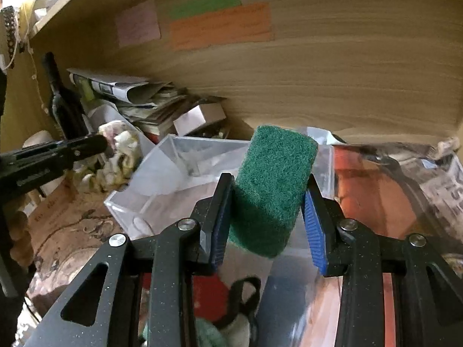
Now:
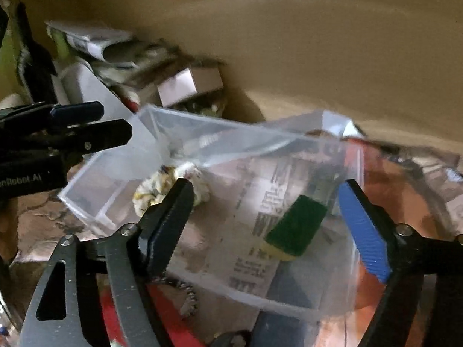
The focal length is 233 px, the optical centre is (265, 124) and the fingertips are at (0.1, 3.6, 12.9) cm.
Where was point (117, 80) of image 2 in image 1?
[140, 117]
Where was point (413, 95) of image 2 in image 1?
[378, 102]
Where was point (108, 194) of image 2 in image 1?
[140, 207]
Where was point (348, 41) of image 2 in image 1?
[317, 69]
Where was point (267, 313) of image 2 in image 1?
[274, 277]
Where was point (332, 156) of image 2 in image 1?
[319, 161]
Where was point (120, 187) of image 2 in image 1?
[149, 201]
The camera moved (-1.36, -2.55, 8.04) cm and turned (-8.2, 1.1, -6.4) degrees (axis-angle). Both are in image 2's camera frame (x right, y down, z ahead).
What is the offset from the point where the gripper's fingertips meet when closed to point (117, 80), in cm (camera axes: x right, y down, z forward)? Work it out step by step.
In image 1: (140, 117)
Lens distortion: too large to triangulate
Estimated depth ≈ 26.7 cm
Right of the camera ≈ -20.3 cm
Down from the camera ≈ -6.0 cm
Offset = (right, down, depth) - fingertips = (-20.3, -6.0, 26.7) - (0.1, 3.6, 12.9) = (-20.4, -9.6, 13.8) cm
Between the fingers? no
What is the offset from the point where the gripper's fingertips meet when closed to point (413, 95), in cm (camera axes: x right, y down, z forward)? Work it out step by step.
In image 1: (378, 102)
Lens distortion: too large to triangulate
Estimated depth ≈ 25.1 cm
Right of the camera ≈ 18.7 cm
Down from the camera ≈ -3.7 cm
Offset = (right, down, depth) - fingertips = (18.7, -3.7, 25.1) - (0.1, 3.6, 12.9) = (18.6, -7.3, 12.2) cm
Between the fingers? no
